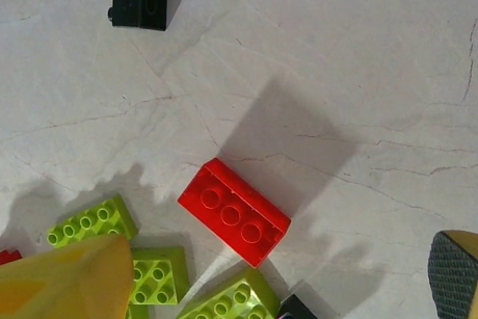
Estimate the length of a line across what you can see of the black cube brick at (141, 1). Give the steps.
Actual size: about 3.4 cm
Edge pixels: (113, 0), (167, 3)
Size in pixels = sqrt((167 - 113)^2 + (3 - 0)^2) = 54 px
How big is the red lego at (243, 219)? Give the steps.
Actual size: about 6.3 cm
Edge pixels: (194, 178), (274, 245)
Size in pixels = sqrt((274 - 194)^2 + (245 - 178)^2) = 104 px
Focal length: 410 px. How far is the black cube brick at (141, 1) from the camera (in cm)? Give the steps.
Depth = focal length * actual size / size in pixels = 410 * 3.4 / 54 = 25.8 cm
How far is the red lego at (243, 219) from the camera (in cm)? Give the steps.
Depth = focal length * actual size / size in pixels = 410 * 6.3 / 104 = 24.8 cm
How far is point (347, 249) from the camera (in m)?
0.26
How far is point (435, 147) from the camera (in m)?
0.24
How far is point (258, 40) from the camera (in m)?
0.26
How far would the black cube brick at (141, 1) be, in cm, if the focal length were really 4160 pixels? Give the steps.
Depth = focal length * actual size / size in pixels = 4160 * 3.4 / 54 = 261.9 cm
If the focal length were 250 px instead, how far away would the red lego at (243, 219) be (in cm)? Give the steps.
Depth = focal length * actual size / size in pixels = 250 * 6.3 / 104 = 15.1 cm
